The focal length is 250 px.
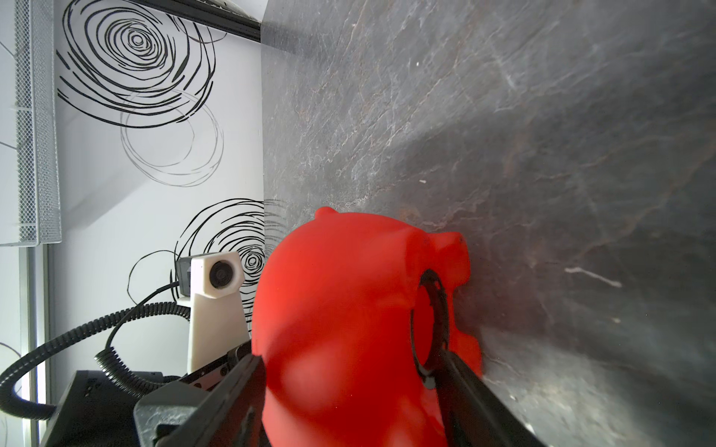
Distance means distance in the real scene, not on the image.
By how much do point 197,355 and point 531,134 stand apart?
0.245 metres

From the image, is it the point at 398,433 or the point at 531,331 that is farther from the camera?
the point at 531,331

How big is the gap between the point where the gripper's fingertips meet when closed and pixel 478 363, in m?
0.073

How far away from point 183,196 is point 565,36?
65.9cm

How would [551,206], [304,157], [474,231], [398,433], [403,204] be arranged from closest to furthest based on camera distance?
[398,433] → [551,206] → [474,231] → [403,204] → [304,157]

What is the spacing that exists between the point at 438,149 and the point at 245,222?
22.65 inches

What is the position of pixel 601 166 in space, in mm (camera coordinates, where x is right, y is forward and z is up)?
(89, 88, 19)

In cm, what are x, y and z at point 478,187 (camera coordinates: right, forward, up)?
(6.6, 12.8, 1.7)

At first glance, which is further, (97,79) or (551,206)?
(97,79)

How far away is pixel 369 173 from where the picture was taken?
0.212m

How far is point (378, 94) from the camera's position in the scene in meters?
0.200

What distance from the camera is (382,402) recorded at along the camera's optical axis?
0.080 m

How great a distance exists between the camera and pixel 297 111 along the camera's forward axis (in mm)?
374

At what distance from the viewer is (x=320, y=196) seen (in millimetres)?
303

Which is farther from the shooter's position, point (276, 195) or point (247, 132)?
point (247, 132)

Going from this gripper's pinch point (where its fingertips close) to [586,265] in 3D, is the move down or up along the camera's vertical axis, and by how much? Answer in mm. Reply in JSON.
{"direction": "up", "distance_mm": 36}

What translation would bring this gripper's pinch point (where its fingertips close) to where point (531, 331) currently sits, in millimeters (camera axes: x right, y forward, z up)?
(78, 13, 7)

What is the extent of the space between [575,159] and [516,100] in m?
0.035

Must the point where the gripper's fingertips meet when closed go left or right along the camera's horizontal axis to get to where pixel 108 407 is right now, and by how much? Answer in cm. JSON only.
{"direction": "left", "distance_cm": 17.7}

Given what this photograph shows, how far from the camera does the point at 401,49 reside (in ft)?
0.580

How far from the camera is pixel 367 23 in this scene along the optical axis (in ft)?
0.697

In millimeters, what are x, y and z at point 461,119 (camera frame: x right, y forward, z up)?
(61, 136, 52)

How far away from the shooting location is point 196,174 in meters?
0.579

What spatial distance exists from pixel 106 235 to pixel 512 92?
0.689 metres

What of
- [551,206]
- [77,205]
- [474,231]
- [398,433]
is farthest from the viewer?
[77,205]

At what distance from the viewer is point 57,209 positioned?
443mm

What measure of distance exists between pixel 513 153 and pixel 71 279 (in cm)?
71.7
